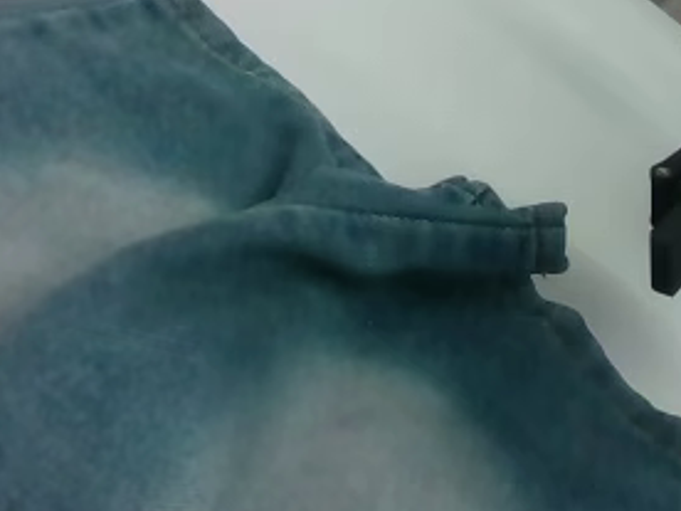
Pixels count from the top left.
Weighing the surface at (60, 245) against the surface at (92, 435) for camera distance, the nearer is the surface at (92, 435).
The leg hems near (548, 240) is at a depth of 463mm.
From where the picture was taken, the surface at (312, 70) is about 538mm away.
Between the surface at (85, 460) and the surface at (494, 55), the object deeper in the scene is the surface at (494, 55).
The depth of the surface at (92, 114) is 450mm.
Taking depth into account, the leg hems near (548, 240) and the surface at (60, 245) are 150mm apart.
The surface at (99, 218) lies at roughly 416mm from the camera.
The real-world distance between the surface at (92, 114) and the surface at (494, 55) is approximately 227mm.
